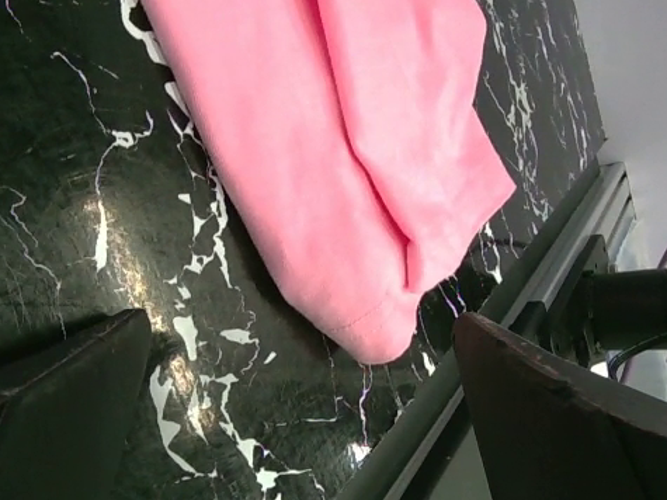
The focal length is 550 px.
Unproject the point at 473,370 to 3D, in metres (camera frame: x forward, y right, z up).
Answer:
(0.131, 0.033, -0.029)

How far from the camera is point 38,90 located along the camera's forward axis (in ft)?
0.451

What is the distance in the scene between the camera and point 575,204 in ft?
1.866

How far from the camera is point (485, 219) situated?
305 millimetres

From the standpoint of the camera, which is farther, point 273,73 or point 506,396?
point 273,73

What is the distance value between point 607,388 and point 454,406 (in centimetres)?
22.1

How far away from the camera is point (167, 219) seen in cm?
16.3

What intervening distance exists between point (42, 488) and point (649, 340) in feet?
1.404

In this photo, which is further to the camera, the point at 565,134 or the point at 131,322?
the point at 565,134

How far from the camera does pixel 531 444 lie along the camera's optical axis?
0.334 feet

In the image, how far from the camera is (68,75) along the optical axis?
0.144 metres

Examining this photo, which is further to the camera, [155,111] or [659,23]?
[659,23]

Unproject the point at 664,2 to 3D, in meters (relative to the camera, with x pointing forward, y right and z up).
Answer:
(0.593, 0.347, 0.260)

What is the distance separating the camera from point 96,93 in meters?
0.150

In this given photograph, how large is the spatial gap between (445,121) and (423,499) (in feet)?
0.615

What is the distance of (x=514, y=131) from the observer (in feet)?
1.338

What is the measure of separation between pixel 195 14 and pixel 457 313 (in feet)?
0.662

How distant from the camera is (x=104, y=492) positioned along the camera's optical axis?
0.395ft

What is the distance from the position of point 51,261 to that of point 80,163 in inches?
1.11

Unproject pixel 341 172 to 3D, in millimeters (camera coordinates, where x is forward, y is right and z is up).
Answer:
(214, 3, 30)

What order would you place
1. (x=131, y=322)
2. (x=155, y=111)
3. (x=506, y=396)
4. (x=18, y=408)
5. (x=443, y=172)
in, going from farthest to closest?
(x=443, y=172), (x=155, y=111), (x=131, y=322), (x=506, y=396), (x=18, y=408)

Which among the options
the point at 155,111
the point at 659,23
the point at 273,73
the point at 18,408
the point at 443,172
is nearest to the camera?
the point at 18,408

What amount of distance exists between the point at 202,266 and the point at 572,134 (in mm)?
456
